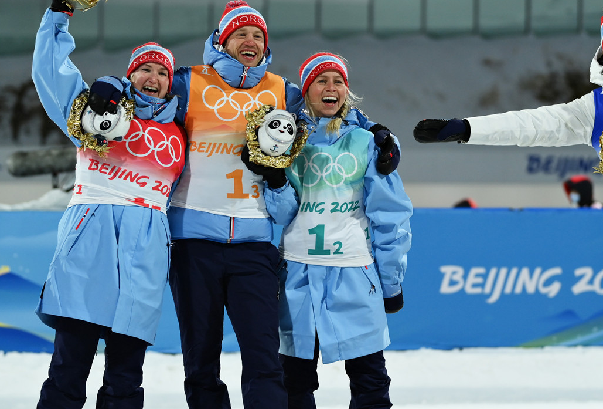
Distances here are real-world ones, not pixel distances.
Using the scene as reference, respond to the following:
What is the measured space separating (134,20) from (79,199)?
2833 centimetres

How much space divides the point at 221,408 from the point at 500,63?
28911mm

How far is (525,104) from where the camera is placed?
113ft

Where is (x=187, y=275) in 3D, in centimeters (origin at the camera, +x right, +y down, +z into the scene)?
(-43, 27, 632)

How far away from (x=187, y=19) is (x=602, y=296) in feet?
73.2

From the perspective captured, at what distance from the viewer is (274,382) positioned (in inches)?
241

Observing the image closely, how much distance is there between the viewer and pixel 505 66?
3474 cm

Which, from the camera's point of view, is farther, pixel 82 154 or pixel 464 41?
pixel 464 41

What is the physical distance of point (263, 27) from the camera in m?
6.85

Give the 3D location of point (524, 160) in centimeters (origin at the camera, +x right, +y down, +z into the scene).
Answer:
(413, -81, 3097)

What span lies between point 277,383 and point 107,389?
62cm

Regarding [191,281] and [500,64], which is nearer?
[191,281]

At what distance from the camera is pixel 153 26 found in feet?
112

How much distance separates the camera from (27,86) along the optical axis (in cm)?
3359

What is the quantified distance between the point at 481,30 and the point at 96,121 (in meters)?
29.3

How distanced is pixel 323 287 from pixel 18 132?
26.8 metres

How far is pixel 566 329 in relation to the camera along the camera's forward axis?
1270 cm

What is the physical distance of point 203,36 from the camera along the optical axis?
112 ft

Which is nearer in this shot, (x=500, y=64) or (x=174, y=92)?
(x=174, y=92)

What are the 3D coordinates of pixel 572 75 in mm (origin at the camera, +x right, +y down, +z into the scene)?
(5592, -2646, 34482)

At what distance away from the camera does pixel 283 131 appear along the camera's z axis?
6151 mm
